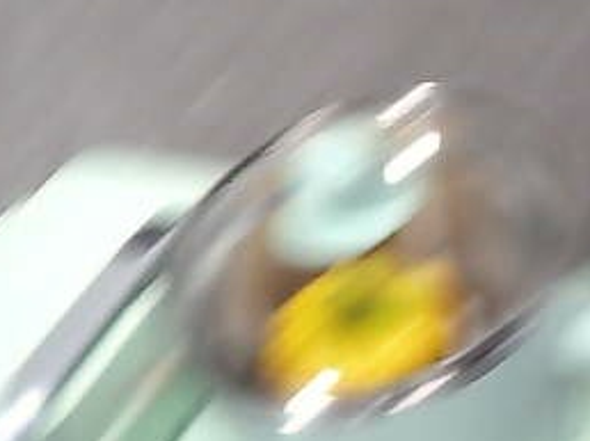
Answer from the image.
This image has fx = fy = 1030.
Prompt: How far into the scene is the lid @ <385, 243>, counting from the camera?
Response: It's 0.376 m away.

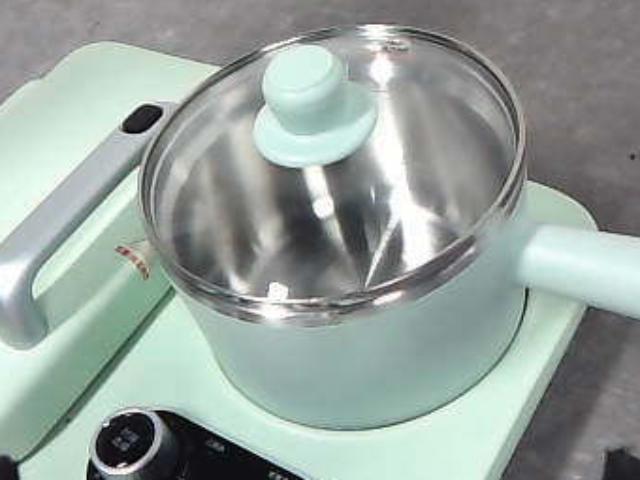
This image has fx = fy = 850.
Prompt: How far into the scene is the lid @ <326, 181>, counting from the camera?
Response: It's 0.321 m away.

